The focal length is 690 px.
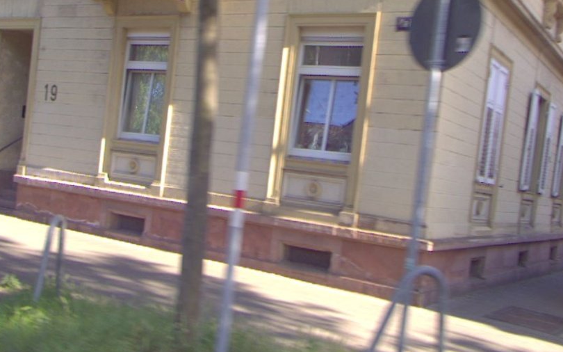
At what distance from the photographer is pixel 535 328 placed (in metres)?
8.85

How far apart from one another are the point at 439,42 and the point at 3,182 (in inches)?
468

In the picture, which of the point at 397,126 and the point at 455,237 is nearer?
the point at 397,126

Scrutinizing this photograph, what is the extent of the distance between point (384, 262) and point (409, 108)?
206cm

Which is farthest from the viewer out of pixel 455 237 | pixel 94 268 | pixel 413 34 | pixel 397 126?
pixel 455 237

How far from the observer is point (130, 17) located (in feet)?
39.2

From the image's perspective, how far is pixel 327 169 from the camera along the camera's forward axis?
395 inches

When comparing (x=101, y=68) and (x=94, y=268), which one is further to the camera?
(x=101, y=68)

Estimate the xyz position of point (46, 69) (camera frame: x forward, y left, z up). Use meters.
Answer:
(12.96, 4.50, 1.96)

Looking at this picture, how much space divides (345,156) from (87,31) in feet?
18.1

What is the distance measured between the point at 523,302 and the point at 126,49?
7.90m

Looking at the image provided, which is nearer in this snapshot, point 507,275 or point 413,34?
point 413,34

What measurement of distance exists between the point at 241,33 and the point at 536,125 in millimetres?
6540

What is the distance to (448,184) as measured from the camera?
32.2 ft

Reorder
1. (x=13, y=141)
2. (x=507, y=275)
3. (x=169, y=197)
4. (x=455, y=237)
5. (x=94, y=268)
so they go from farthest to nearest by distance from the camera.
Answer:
(x=13, y=141)
(x=507, y=275)
(x=169, y=197)
(x=455, y=237)
(x=94, y=268)

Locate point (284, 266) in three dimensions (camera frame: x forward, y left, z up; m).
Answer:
(10.18, -0.04, -1.30)

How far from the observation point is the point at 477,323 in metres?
8.62

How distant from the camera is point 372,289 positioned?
9481mm

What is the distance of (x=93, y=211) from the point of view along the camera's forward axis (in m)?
12.2

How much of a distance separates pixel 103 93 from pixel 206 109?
26.6 feet

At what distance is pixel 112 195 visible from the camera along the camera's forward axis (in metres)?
11.8

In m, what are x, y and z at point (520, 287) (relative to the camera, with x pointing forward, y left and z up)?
(13.08, -4.50, -2.03)

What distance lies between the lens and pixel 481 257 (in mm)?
11720
